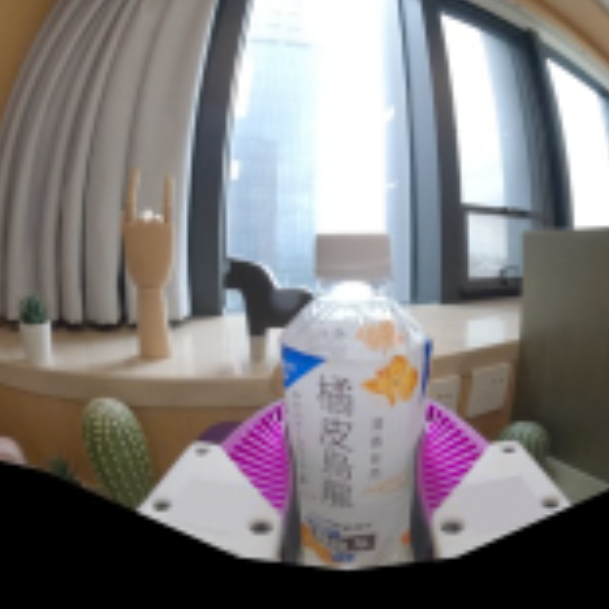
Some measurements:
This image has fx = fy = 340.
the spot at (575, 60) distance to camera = 116.7cm
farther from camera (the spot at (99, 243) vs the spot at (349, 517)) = the spot at (99, 243)
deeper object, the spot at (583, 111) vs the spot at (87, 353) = the spot at (583, 111)
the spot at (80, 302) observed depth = 60.6cm
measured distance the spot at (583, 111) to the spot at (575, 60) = 35.8cm
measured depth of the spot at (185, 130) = 69.3cm
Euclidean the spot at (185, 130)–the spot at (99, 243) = 32.7cm
